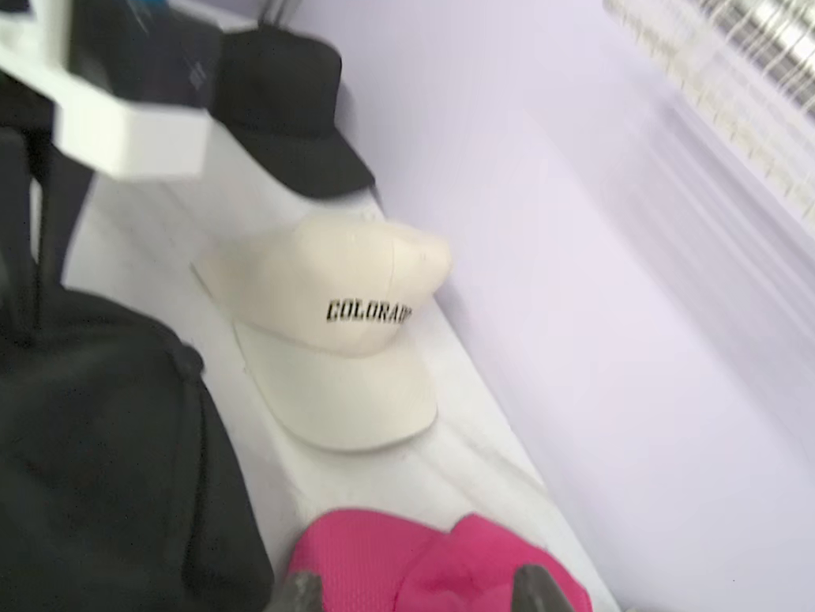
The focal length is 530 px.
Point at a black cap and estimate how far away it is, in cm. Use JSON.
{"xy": [282, 69], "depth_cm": 55.8}
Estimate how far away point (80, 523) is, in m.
0.179
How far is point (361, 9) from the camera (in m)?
0.699
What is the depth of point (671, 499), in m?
0.481
